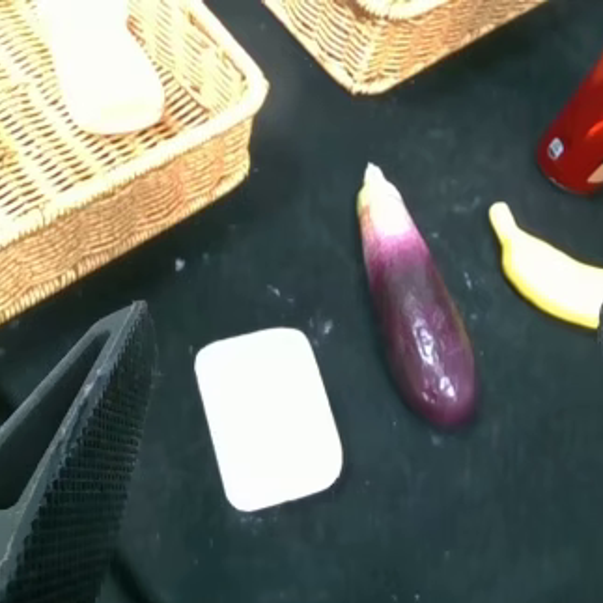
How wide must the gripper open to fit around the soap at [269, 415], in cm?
6.1 cm

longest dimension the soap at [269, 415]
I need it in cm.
8.6 cm

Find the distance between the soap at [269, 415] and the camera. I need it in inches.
11.7 in

